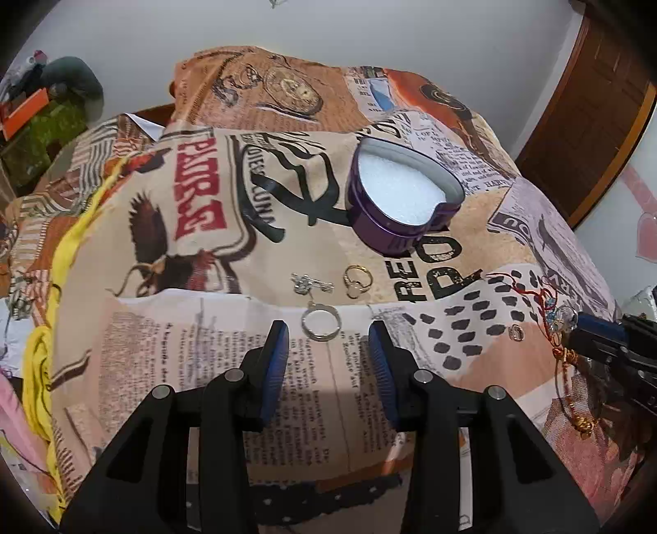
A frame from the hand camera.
Is it the case that pixel (186, 346) is closer to the camera than pixel (469, 139)?
yes
I want to know how far pixel (285, 474) is from the camera. Give it in cm.
8.2 cm
Pixel (203, 187) vs pixel (136, 135), which is nearer the lens?
pixel (203, 187)
How far apart, point to point, are pixel (351, 332) and pixel (231, 229) in cm?
9.8 cm
Give me the range from the camera to pixel (351, 332). Give it in cm.
13.7 cm
How far is pixel (231, 229) from me, looking through this camera in cm?
15.4 cm
